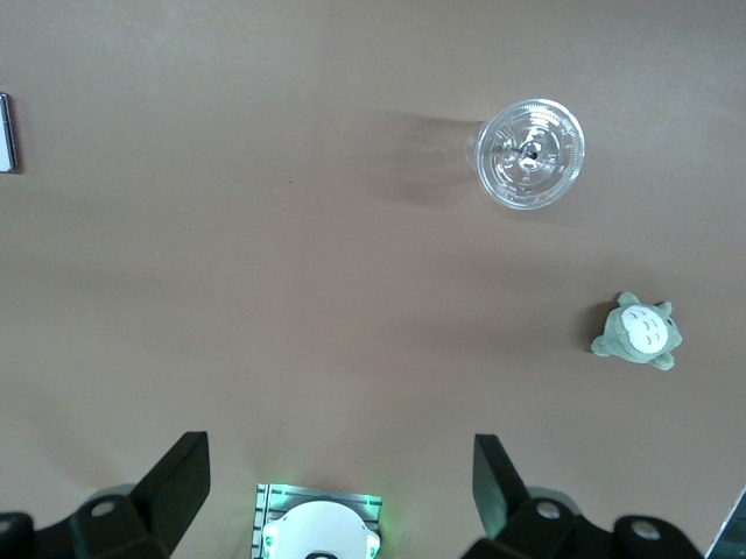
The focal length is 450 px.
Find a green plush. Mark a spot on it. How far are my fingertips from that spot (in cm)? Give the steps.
Where the fingertips would meet: pixel (346, 445), depth ≈ 16.4 cm
Green plush: pixel (641, 332), depth ≈ 55.5 cm
Forward = object depth - fingertip depth = 55.5 - 16.4 = 39.1 cm
Right of the fingertips ≈ 34.0 cm
Down from the fingertips ≈ 0.4 cm
Distance = sqrt(forward^2 + right^2 + down^2) = sqrt(39.1^2 + 34.0^2 + 0.4^2) = 51.8 cm
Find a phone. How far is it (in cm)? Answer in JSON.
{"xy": [8, 162], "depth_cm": 51.8}
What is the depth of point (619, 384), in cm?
65.4
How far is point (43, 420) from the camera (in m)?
0.650
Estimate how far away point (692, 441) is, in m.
0.691
